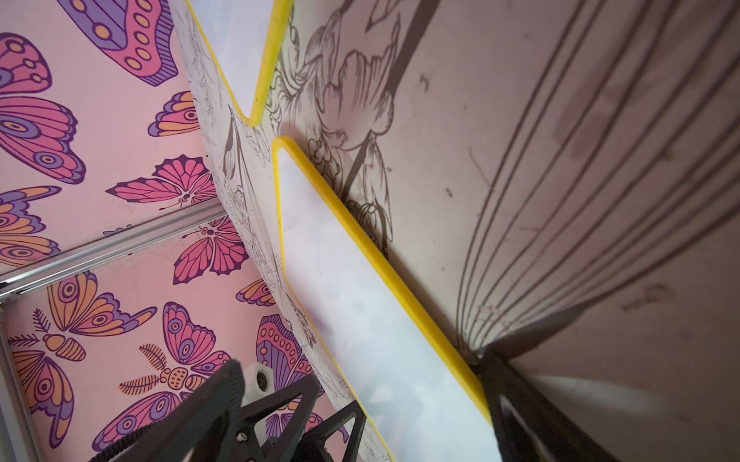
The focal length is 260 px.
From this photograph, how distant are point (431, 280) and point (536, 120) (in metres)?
0.066

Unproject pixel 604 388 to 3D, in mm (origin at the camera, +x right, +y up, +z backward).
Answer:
(62, -39, -67)

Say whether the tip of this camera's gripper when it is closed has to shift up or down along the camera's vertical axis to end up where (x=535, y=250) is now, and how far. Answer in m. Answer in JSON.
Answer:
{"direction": "up", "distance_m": 0.045}

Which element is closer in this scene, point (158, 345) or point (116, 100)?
point (116, 100)

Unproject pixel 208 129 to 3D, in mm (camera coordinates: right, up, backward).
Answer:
(-202, 118, -340)

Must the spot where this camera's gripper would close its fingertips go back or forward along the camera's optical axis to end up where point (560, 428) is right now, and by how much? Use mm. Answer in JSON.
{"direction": "back", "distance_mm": 32}

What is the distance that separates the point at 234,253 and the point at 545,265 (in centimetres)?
60.9

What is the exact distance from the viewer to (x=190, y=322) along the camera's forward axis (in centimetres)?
50.2

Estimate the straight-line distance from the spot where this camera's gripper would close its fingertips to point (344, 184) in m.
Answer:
0.079

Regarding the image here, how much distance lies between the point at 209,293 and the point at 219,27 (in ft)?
1.593

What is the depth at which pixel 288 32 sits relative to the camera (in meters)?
0.116

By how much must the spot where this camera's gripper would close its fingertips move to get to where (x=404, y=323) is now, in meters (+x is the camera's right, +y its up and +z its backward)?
(0.020, 0.005, -0.035)

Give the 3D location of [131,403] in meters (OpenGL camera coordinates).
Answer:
(-0.387, -0.275, -0.433)

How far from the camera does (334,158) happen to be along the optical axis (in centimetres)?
12.7

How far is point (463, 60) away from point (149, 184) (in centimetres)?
55.1

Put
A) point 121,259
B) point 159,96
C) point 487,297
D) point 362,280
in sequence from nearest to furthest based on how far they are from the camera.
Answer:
point 487,297, point 362,280, point 159,96, point 121,259

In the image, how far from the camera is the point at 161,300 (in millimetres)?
500

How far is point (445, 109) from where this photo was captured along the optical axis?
0.235ft

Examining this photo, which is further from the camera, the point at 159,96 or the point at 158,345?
the point at 158,345

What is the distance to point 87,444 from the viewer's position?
0.400 metres

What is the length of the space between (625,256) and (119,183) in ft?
1.881

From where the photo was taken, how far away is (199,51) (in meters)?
0.236

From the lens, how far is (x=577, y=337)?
6.8 centimetres

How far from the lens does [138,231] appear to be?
0.506 metres

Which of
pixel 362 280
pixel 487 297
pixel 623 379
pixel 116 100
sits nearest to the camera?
pixel 623 379

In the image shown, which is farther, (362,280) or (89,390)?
(89,390)

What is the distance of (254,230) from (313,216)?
24.1cm
